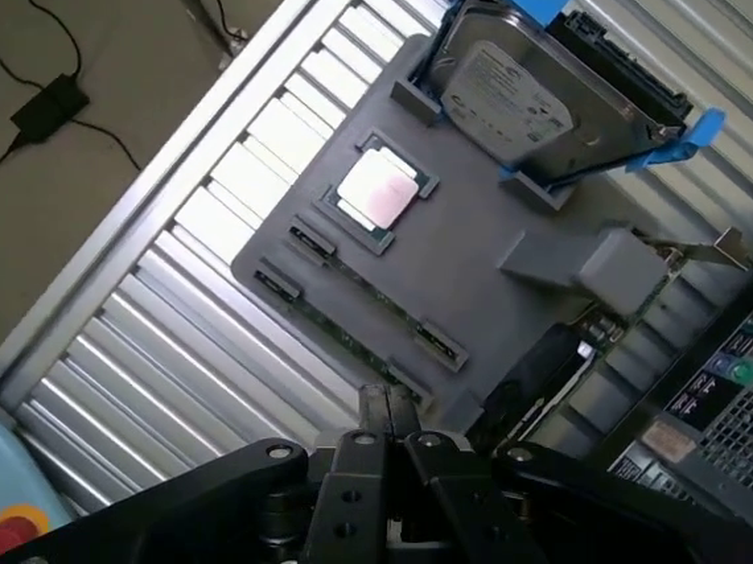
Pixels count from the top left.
straight-line distance the processor chip seen at (377, 190) to the hard drive seen at (552, 101) = 130 mm
the processor chip seen at (377, 190) physical width = 42 mm
closest to lens, the processor chip seen at (377, 190) or the hard drive = The hard drive
